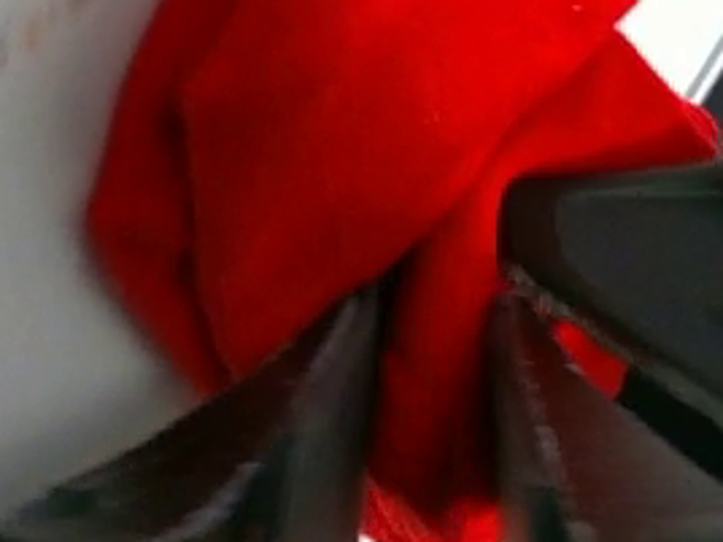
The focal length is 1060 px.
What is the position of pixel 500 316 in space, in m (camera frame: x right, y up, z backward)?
(0.019, -0.006, -0.141)

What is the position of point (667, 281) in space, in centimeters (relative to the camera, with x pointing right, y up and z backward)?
(4.3, -0.2, -14.4)

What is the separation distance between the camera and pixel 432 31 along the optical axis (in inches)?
4.45

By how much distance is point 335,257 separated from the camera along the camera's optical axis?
124 mm

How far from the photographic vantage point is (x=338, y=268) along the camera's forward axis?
0.125 metres

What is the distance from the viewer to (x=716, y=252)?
14.5 cm

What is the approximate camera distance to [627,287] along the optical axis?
0.144 meters

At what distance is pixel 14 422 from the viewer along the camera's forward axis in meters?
0.100

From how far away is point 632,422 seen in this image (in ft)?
0.312

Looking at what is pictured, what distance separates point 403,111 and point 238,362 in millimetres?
33

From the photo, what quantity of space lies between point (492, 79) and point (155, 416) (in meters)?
0.058

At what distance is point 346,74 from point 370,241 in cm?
2.7

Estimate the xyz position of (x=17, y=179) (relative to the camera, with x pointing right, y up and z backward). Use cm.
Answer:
(-2.6, 0.7, -8.3)

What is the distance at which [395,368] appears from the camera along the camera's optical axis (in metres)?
0.147

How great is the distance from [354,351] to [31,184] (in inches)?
2.27

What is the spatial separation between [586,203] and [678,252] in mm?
15

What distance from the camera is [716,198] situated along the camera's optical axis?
149 millimetres
